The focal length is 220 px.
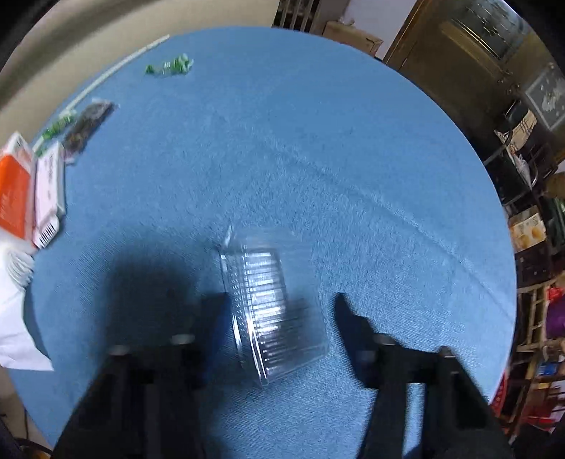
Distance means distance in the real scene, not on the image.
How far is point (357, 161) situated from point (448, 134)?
270 millimetres

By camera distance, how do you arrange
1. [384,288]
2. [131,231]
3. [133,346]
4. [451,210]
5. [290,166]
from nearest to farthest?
[133,346]
[131,231]
[384,288]
[290,166]
[451,210]

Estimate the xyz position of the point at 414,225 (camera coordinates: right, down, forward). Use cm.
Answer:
(12.5, -0.5, 18.2)

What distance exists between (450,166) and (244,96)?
0.951 ft

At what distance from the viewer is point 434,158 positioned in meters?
0.237

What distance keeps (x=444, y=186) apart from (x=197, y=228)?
0.913 feet

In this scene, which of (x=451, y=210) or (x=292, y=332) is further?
(x=451, y=210)

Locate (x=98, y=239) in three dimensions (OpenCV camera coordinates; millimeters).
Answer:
(-139, 5, 123)

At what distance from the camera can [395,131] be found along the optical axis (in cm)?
23.5

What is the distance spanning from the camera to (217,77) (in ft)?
0.697

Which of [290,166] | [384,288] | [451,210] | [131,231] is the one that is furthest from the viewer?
[451,210]

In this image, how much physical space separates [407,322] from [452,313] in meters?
0.069

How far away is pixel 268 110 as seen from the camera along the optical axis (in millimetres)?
200

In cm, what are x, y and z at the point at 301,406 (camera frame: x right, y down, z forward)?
(1.3, 11.6, 11.0)

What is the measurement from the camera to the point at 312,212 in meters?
0.164

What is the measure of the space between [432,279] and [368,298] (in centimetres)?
7.8

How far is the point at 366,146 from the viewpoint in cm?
20.7

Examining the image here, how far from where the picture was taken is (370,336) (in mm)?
76

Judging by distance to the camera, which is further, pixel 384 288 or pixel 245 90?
pixel 245 90

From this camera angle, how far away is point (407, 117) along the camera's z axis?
0.263 meters

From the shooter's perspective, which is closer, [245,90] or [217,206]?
[217,206]

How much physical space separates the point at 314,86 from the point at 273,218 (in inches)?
7.75

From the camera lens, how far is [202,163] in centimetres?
16.3
